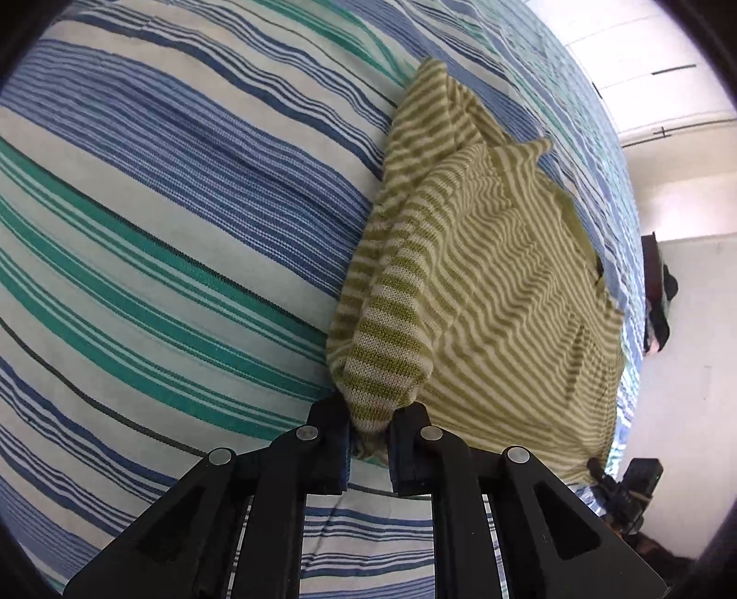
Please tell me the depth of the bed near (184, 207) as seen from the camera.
About 8.9 centimeters.
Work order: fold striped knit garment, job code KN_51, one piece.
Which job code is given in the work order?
KN_51
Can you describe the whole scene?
A black gripper is pinching a folded piece of olive-green and cream striped cloth. The cloth lies on a larger fabric with blue, green and white stripes. At the right, a second black gripper is at the edge of the cloth, with a pale floor beyond.
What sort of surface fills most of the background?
A striped fabric cover
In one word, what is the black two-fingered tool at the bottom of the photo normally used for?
Gripping
